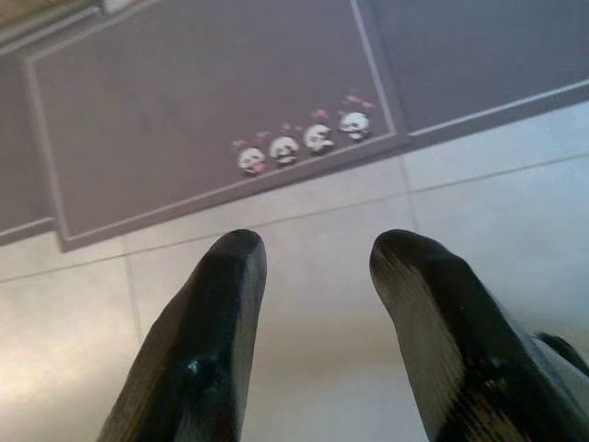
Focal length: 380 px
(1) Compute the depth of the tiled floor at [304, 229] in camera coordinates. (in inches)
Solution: About 25.6 in.
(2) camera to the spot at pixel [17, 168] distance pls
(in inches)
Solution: About 33.0 in.
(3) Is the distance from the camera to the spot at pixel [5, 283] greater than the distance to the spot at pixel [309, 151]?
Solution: Yep.
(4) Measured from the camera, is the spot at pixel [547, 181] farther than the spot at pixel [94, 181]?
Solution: Nope.
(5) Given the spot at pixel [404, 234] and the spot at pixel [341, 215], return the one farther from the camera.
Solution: The spot at pixel [341, 215].
